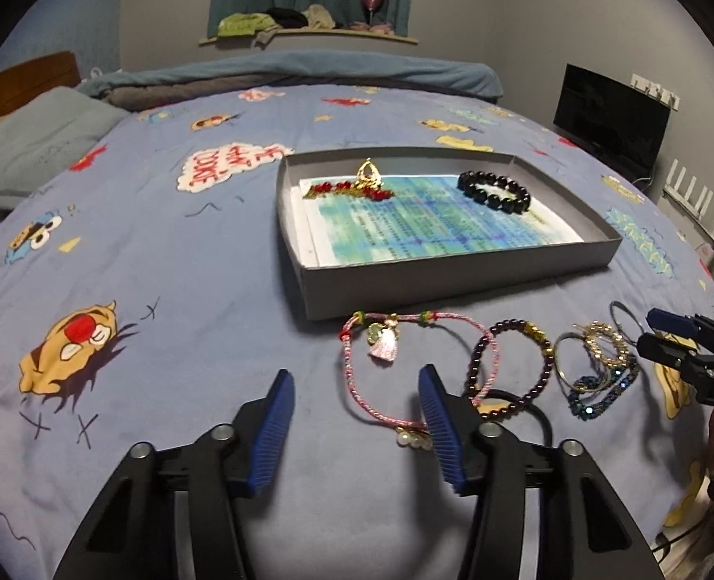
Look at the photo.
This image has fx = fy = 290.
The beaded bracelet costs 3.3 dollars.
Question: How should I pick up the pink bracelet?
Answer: Grip it gently by the cord, taking care not to pull on its tassel or charms.

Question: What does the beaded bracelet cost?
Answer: 3.3 dollars

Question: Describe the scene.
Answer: A shallow grey box sits on a bed with a blue cartoon-print sheet, holding a black beaded bracelet and a red and gold piece of jewelry. More bracelets and bands lie on the sheet in front of it, near the dark gripper jaws. A black screen, pillow and curtained window are visible in the background.

Question: Point [355, 56] and the shallow grey tray @ [458, 277]: which one is nearer to the camera?
Answer: the shallow grey tray @ [458, 277]

Question: How far do you reckon the shallow grey tray @ [458, 277] is from point [559, 290]? Use meters.
Answer: 0.101m

Question: How far is point [355, 56] located from point [167, 402]? Use meters.
Answer: 1.268m

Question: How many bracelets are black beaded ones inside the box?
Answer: There is one black beaded bracelet inside the box.

